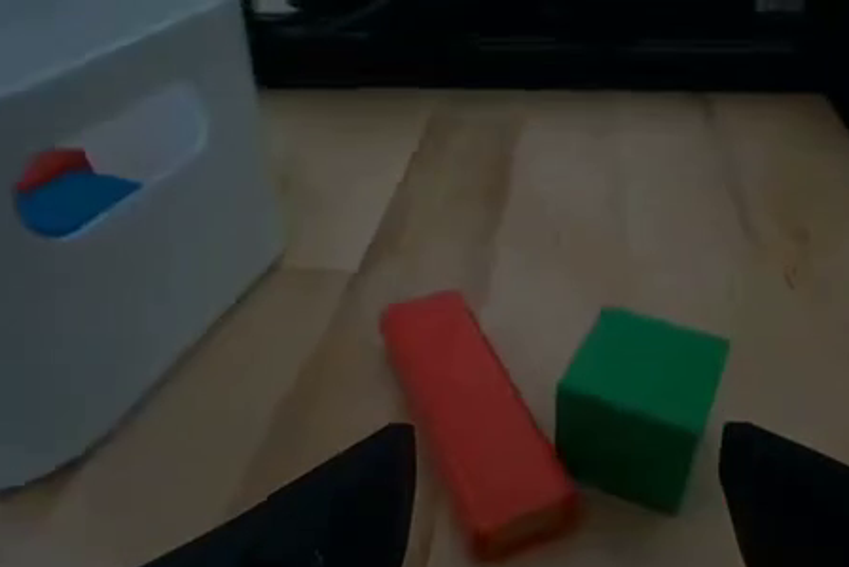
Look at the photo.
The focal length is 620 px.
Input: Find the true width of the block at pixel (643, 408). (Unit: mm)
Output: 30 mm
Input: How far does the block at pixel (643, 408) lie from the point of view of this shot (mm)?
Output: 124 mm
